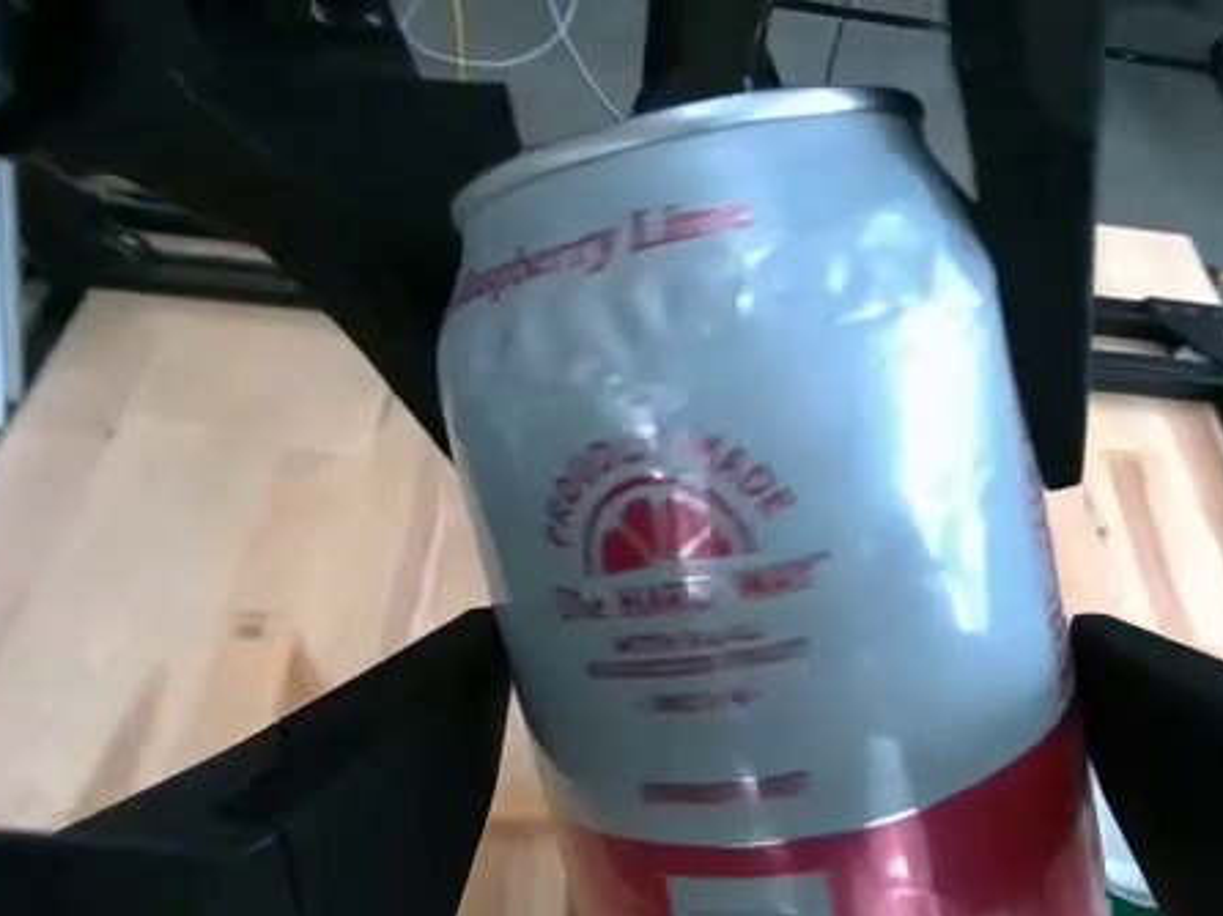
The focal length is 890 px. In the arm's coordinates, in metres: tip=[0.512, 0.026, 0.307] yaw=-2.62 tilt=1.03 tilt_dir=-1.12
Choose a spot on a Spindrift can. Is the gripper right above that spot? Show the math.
Spindrift can: pixel (744, 456)
Spot straight below the gripper: (813, 643)
Offset right in the picture ≈ -0.015 m
Offset up in the picture ≈ -0.003 m
Picture right, in the arm's axes = (cos(yaw), sin(yaw)) = (cos(-2.62), sin(-2.62)) = (-0.867, -0.498)
Picture up, in the arm's axes = (-sin(yaw), cos(yaw)) = (0.498, -0.867)
Move = offset right × picture right + offset up × picture up = -0.015 × (-0.867, -0.498) + (-0.003) × (0.498, -0.867) = (0.012, 0.010) m
New position = tip + move = (0.512, 0.026) + (0.012, 0.010) = (0.524, 0.036) m
Distance to move = √(0.012² + 0.010²) = 0.016 m
Lined up (within 0.02 m)? 0.016 < 0.02, so yes
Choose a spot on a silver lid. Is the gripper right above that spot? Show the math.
Silver lid: pixel (780, 105)
Spot straight below the gripper: (813, 643)
Offset right in the picture ≈ -0.013 m
Offset up in the picture ≈ 0.021 m
Picture right, in the arm's axes = (cos(yaw), sin(yaw)) = (cos(-2.62), sin(-2.62)) = (-0.867, -0.498)
Picture up, in the arm's axes = (-sin(yaw), cos(yaw)) = (0.498, -0.867)
Move = offset right × picture right + offset up × picture up = -0.013 × (-0.867, -0.498) + 0.021 × (0.498, -0.867) = (0.022, -0.012) m
New position = tip + move = (0.512, 0.026) + (0.022, -0.012) = (0.534, 0.014) m
Distance to move = √(0.022² + (-0.012)²) = 0.025 m
Lined up (within 0.02 m)? 0.025 ≥ 0.02, so no
